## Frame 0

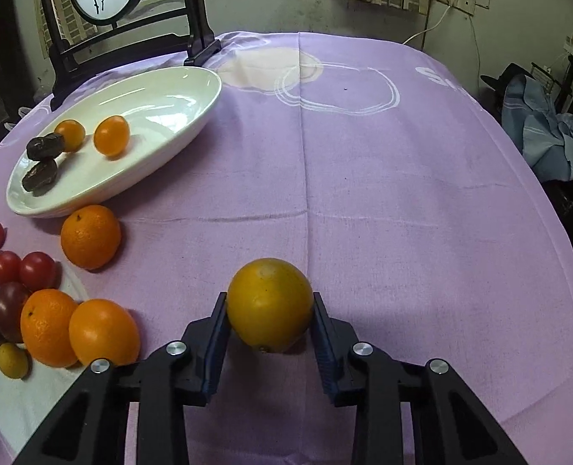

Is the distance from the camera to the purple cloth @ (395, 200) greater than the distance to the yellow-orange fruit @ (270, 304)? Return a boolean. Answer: True
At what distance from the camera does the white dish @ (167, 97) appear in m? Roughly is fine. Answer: 0.25 meters
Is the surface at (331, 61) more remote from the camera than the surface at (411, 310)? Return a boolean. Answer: True
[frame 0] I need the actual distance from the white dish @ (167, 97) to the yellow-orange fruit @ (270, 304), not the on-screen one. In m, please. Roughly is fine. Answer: 0.28 meters
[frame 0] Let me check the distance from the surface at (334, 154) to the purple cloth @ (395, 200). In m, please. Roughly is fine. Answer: 0.06 meters
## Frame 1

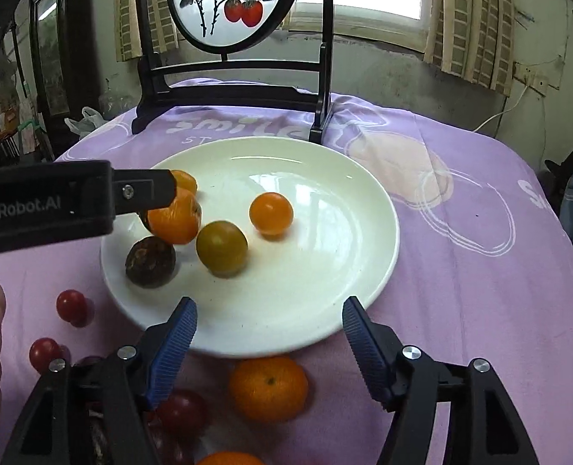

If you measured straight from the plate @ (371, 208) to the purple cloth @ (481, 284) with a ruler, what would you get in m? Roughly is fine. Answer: 0.13 meters
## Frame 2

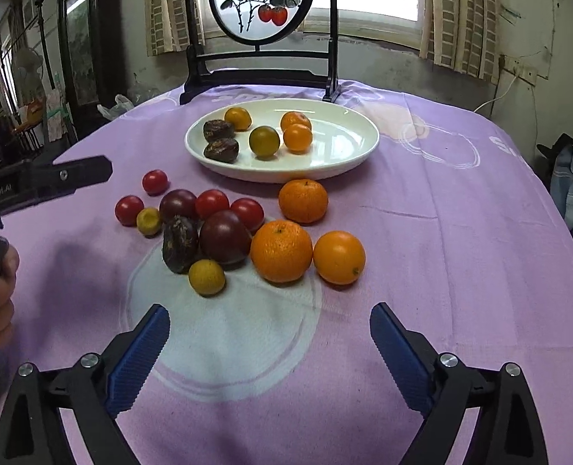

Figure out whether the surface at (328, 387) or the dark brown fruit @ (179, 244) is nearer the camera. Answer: The surface at (328, 387)
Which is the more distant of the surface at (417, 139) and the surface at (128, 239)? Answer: The surface at (417, 139)
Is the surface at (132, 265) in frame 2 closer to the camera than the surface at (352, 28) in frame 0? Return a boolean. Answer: True
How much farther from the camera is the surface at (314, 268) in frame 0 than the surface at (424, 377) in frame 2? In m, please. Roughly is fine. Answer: 0.08 meters
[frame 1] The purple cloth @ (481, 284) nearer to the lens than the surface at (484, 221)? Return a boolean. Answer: True
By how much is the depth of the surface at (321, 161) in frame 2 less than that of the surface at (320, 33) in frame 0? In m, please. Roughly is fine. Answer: 0.48 meters
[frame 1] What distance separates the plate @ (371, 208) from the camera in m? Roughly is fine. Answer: 0.23 meters
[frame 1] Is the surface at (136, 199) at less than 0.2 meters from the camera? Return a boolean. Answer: True
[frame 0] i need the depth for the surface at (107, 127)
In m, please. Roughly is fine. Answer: 0.18 meters
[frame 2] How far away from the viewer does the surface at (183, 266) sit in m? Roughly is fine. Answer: 0.19 meters
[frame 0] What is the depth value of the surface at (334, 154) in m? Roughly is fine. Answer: 0.19 meters
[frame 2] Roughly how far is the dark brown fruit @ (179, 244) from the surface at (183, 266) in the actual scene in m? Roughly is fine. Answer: 0.02 meters
